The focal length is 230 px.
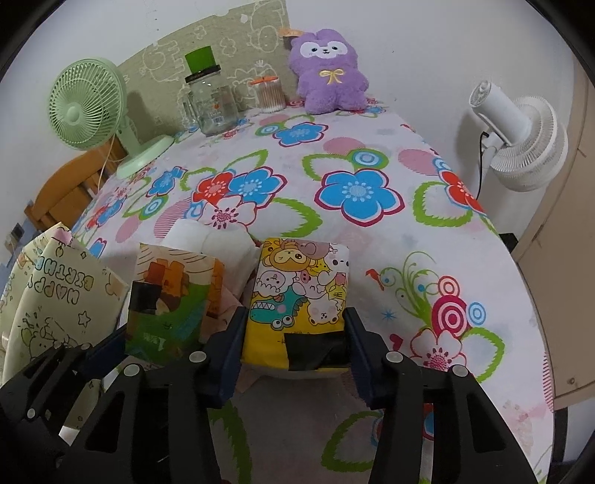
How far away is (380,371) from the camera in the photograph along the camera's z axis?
69 mm

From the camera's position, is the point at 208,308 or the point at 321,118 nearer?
the point at 208,308

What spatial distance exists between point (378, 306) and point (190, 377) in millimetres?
111

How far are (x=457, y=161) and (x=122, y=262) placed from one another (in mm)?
846

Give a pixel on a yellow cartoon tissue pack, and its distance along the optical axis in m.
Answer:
(301, 287), 0.114 m

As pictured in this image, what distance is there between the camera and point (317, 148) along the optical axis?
0.873 feet

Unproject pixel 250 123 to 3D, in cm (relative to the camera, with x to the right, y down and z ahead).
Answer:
(-8.6, -25.0, 38.1)

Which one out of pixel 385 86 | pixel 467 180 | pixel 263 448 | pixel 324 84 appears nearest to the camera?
pixel 263 448

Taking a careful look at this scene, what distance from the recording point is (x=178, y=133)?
1.605 feet

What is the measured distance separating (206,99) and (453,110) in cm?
61.6

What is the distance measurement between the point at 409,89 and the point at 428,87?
5.6 cm

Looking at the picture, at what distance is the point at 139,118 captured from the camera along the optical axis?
1.448 feet

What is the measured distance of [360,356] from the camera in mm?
81

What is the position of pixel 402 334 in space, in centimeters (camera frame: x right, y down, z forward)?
(6.3, 4.6, 11.8)

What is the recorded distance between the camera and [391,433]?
0.042 m

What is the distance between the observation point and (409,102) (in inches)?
17.14

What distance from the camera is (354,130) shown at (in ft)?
0.950

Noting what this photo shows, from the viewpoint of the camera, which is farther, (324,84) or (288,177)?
(324,84)
